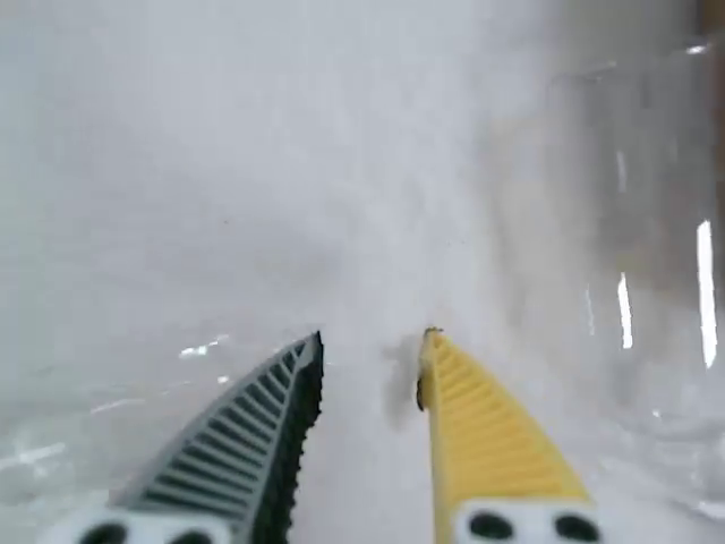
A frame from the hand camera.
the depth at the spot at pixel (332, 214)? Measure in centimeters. 15.4 cm.
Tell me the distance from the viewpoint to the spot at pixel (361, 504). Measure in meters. 0.179 m.
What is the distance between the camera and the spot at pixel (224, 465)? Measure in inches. 3.5 in.
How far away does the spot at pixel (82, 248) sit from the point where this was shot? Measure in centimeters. 16.5 cm.
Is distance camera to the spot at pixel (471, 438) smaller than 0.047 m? No.
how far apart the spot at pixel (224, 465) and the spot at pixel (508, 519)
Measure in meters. 0.047 m.
